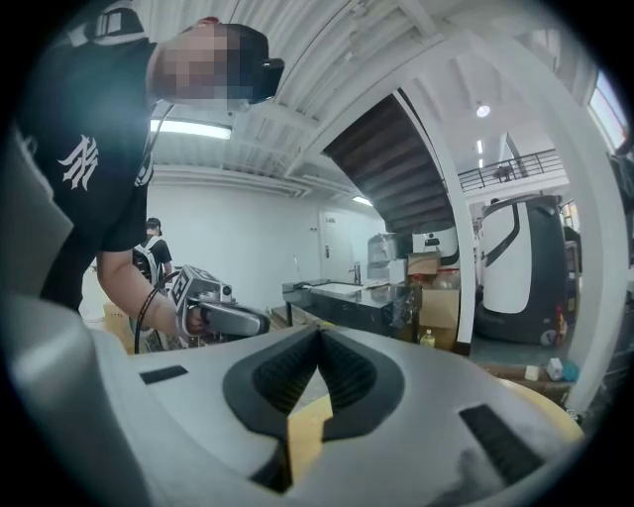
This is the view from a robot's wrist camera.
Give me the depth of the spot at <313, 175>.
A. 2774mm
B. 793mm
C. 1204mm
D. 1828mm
A
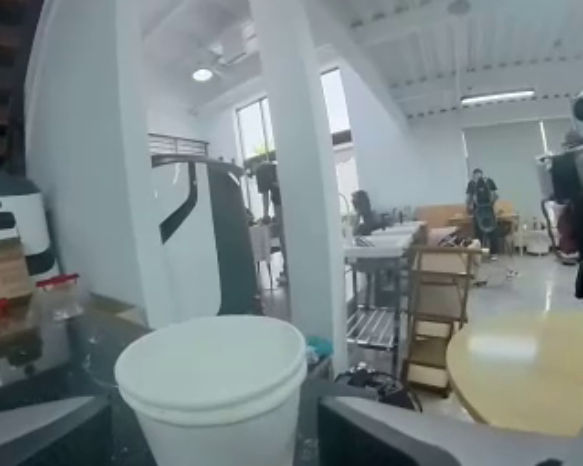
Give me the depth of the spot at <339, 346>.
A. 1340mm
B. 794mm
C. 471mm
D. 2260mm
A
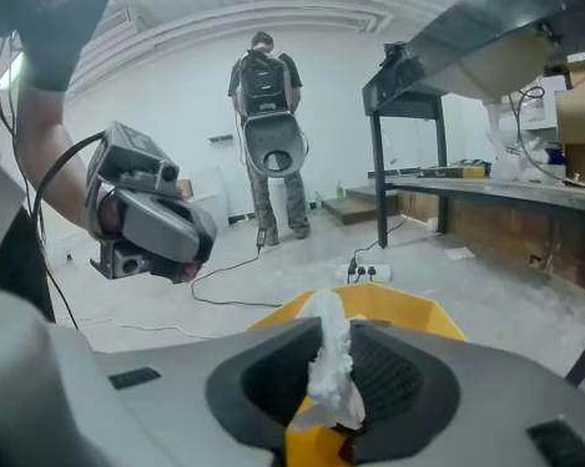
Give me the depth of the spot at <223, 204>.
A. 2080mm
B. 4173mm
A
